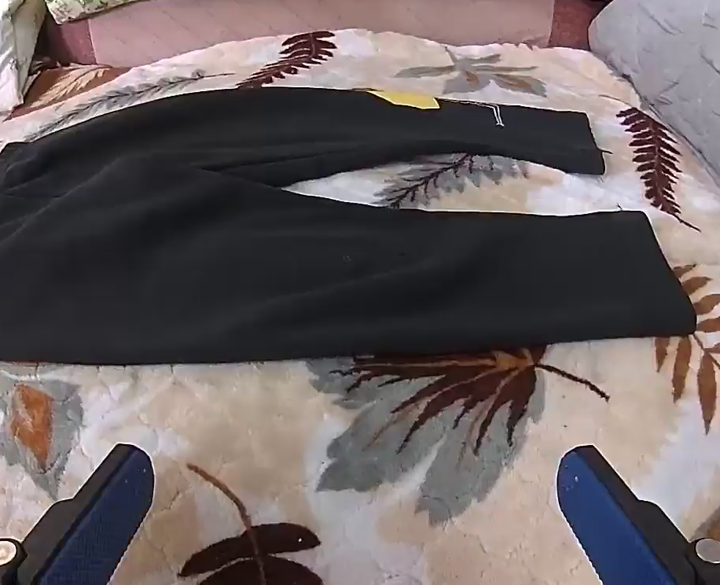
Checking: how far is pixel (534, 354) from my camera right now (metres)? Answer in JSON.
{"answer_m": 0.238}
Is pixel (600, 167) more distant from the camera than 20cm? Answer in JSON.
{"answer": true}
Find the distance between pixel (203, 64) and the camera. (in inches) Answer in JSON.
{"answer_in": 20.3}
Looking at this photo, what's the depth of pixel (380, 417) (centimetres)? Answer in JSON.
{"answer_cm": 21.4}
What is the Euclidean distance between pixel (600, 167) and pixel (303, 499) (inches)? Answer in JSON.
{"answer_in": 12.9}
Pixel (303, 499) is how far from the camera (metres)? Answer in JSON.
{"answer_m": 0.185}
